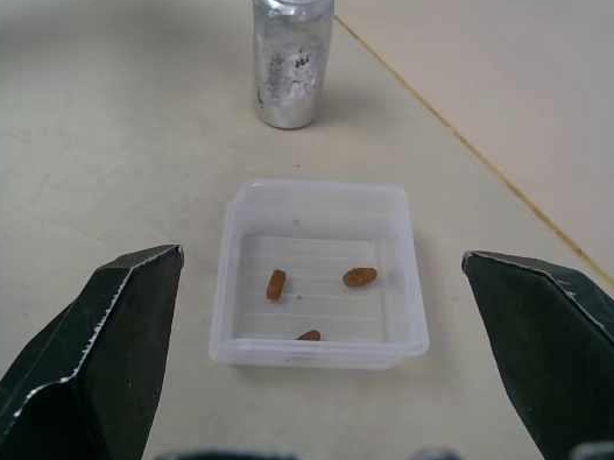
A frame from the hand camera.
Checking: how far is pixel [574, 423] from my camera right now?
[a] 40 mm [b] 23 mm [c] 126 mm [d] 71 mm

[d]

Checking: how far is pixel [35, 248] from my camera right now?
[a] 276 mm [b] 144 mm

[a]

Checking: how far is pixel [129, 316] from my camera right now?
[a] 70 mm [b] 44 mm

[a]

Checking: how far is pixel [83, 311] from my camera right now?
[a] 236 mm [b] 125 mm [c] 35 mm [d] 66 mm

[d]

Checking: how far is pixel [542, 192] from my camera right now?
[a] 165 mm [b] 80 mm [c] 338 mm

[c]

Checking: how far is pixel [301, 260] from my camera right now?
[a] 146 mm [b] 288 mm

[b]

